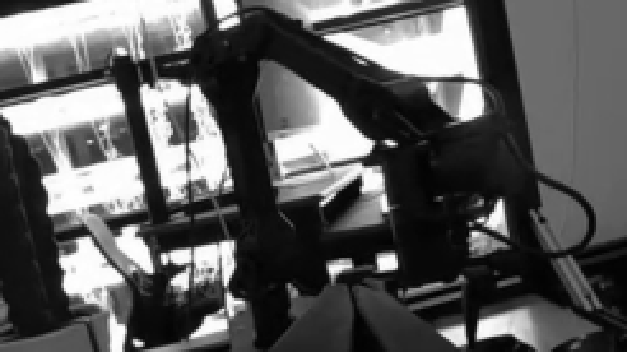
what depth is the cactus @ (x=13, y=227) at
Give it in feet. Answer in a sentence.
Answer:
Its depth is about 1.9 ft.
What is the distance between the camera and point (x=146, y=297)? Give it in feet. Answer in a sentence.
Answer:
The camera is 7.5 ft from point (x=146, y=297).
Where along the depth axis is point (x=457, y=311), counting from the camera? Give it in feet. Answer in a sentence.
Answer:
It's 2.5 ft away.
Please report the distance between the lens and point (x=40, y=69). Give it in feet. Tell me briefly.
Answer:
Roughly 9.5 ft.
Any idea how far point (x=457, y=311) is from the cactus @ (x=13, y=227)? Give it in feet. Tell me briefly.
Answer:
Straight line: 1.8 ft.
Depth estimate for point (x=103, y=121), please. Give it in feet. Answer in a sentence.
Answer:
It's 10.0 ft away.
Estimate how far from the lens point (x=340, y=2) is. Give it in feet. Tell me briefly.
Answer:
Roughly 10.3 ft.
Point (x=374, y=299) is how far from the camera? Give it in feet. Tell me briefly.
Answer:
Around 0.3 ft.
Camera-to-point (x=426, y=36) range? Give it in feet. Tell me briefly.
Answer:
Maybe 10.7 ft.
